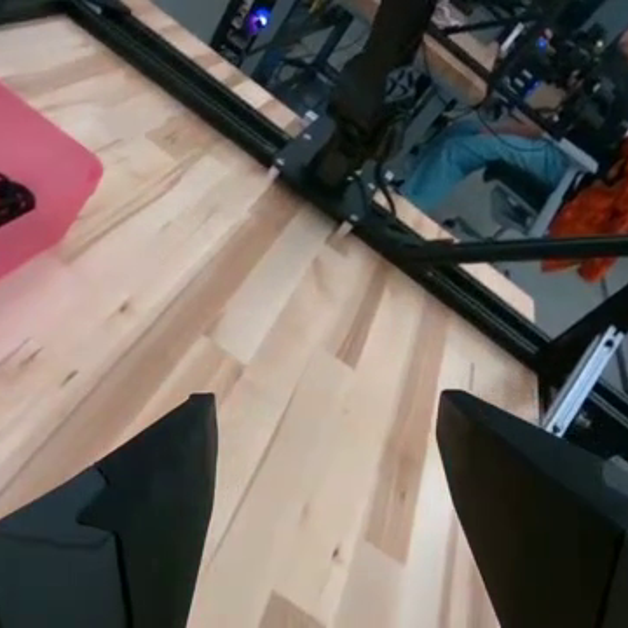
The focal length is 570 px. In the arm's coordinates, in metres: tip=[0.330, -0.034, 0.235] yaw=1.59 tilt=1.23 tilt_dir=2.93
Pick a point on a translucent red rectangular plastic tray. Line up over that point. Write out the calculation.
Translucent red rectangular plastic tray: at (44, 166)
Spot straight below the gripper: below the image
Error right in the image ≈ -0.093 m
Error up in the image ≈ 0.320 m
Image right, in the arm's axes = (cos(yaw), sin(yaw)) = (cos(1.59), sin(1.59)) = (-0.019, 1.000)
Image up, in the arm's axes = (-sin(yaw), cos(yaw)) = (-1.000, -0.019)
Move = error right × image right + error up × image up = -0.093 × (-0.019, 1.000) + 0.320 × (-1.000, -0.019) = (-0.318, -0.099) m
Target = tip + move = (0.330, -0.034) + (-0.318, -0.099) = (0.012, -0.133) m
Length of the move = √((-0.318)² + (-0.099)²) = 0.333 m
Lined up before the move (within 0.02 m)? 0.333 ≥ 0.02, so no
